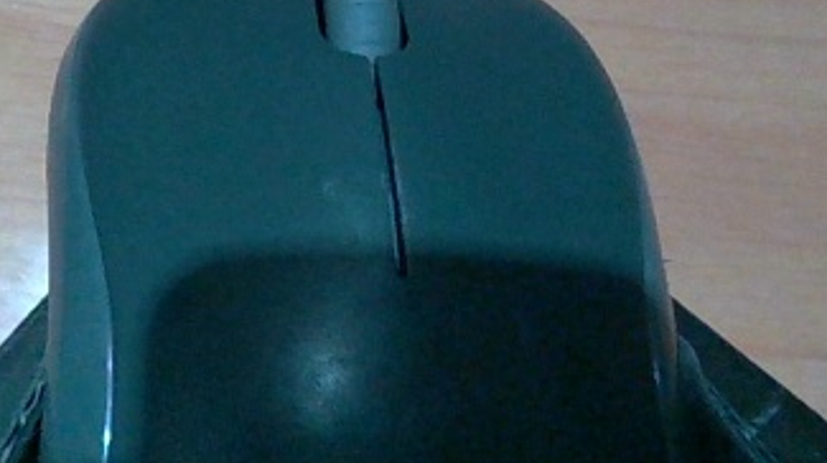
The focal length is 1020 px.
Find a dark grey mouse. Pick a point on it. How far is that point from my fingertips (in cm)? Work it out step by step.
Where the fingertips would meet: at (342, 323), depth: about 10.0 cm
Dark grey mouse: at (360, 421), depth: about 7.2 cm
Ahead = object depth - fingertip depth = 7.2 - 10.0 = -2.8 cm
Right of the fingertips: about -0.1 cm
Down from the fingertips: about 0.1 cm
Total distance = sqrt(ahead^2 + right^2 + down^2) = sqrt((-2.8)^2 + (-0.1)^2 + 0.1^2) = 2.8 cm
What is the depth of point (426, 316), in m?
0.076
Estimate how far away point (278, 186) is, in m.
0.082
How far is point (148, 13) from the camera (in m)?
0.097
